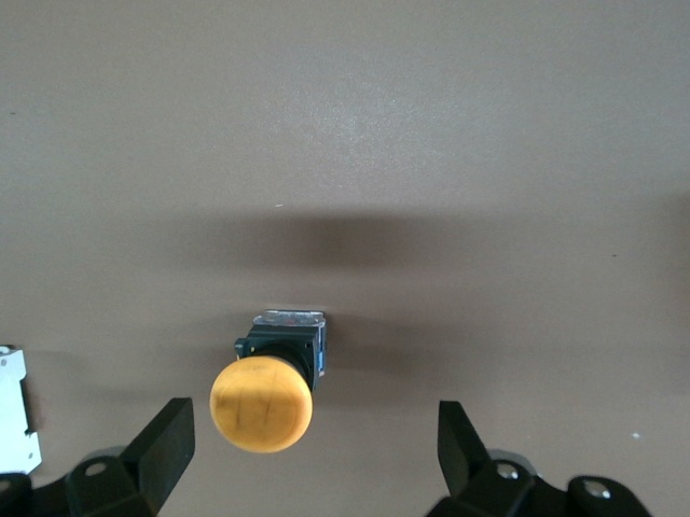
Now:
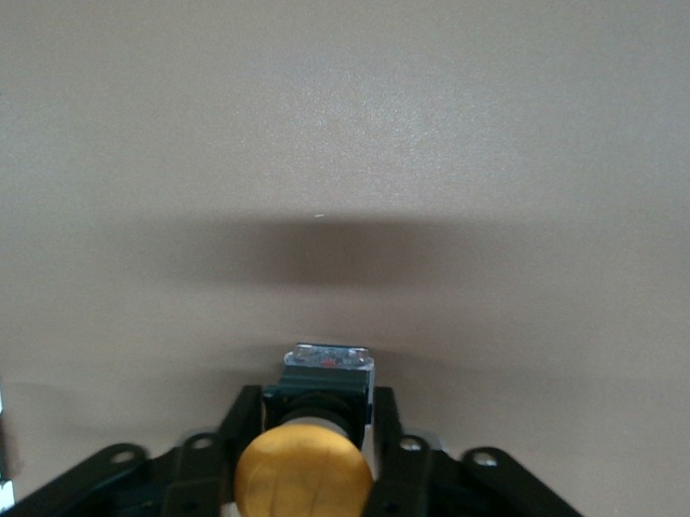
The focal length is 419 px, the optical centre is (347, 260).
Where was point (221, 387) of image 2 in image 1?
[206, 348]
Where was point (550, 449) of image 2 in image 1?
[474, 390]
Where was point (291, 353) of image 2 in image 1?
[260, 317]
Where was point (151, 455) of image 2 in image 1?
[150, 406]
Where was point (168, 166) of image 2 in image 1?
[155, 168]
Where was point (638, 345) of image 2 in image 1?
[540, 303]
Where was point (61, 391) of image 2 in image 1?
[74, 357]
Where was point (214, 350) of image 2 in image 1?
[198, 318]
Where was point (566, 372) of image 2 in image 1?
[484, 327]
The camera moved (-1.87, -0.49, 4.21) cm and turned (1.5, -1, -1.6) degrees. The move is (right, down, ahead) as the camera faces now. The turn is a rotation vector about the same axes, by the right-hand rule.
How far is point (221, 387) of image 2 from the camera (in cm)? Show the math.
Match in image 1: (206, 348)
Lens distortion: small
With the camera's turn undone = (206, 348) rotated by (-1.5, 1, 1.6) degrees = (211, 355)
Parallax in y = 355 - 387 = -32 px
Pixels from centre = 355 - 260 = 95 px
Depth = (focal length * move down - pixels from centre * move ahead) / parallax = (419 * (-0.49) - 95 * 4.21) / (-32) = (-205.31 - 399.95) / (-32) = -605.26 / (-32) = 18.9 cm
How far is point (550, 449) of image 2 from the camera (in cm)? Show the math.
Match in image 1: (474, 390)
Lens distortion: small
With the camera's turn undone = (474, 390) rotated by (-1.5, 1, 1.6) degrees = (479, 407)
Parallax in x = 479 - 550 = -71 px
Pixels from centre = 479 - 347 = 132 px
Depth = (focal length * move right - pixels from centre * move ahead) / parallax = (419 * (-1.87) - 132 * 4.21) / (-71) = (-783.53 - 555.72) / (-71) = -1339.25 / (-71) = 18.9 cm
